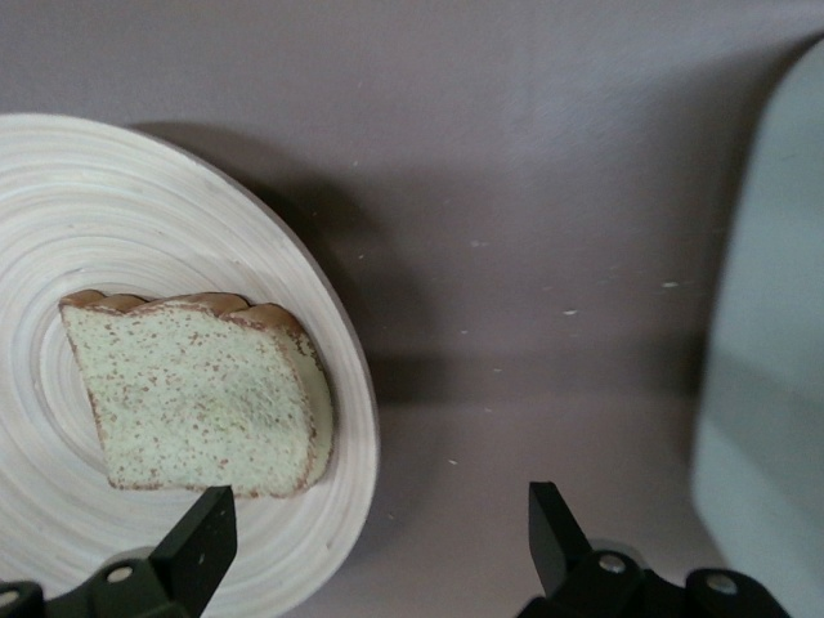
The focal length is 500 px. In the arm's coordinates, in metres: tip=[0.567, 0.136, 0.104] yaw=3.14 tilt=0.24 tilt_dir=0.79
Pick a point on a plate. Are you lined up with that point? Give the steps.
Plate: pixel (112, 211)
Spot straight below the gripper: (428, 361)
Error right in the image ≈ -0.152 m
Error up in the image ≈ 0.083 m
Image right, in the arm's axes = (cos(yaw), sin(yaw)) = (cos(3.14), sin(3.14)) = (-1.000, 0.002)
Image up, in the arm's axes = (-sin(yaw), cos(yaw)) = (-0.002, -1.000)
Move = error right × image right + error up × image up = -0.152 × (-1.000, 0.002) + 0.083 × (-0.002, -1.000) = (0.152, -0.083) m
Goal = tip + move = (0.567, 0.136) + (0.152, -0.083) = (0.719, 0.053) m
Length of the move = √(0.152² + (-0.083)²) = 0.173 m
Lined up (within 0.02 m)? 0.173 ≥ 0.02, so no
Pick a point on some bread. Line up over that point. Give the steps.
Bread: pixel (207, 386)
Spot straight below the gripper: (428, 361)
Error right in the image ≈ -0.108 m
Error up in the image ≈ -0.005 m
Image right, in the arm's axes = (cos(yaw), sin(yaw)) = (cos(3.14), sin(3.14)) = (-1.000, 0.002)
Image up, in the arm's axes = (-sin(yaw), cos(yaw)) = (-0.002, -1.000)
Move = error right × image right + error up × image up = -0.108 × (-1.000, 0.002) + (-0.005) × (-0.002, -1.000) = (0.108, 0.005) m
Goal = tip + move = (0.567, 0.136) + (0.108, 0.005) = (0.675, 0.141) m
Length of the move = √(0.108² + 0.005²) = 0.108 m
Lined up before the move (within 0.02 m)? 0.108 ≥ 0.02, so no
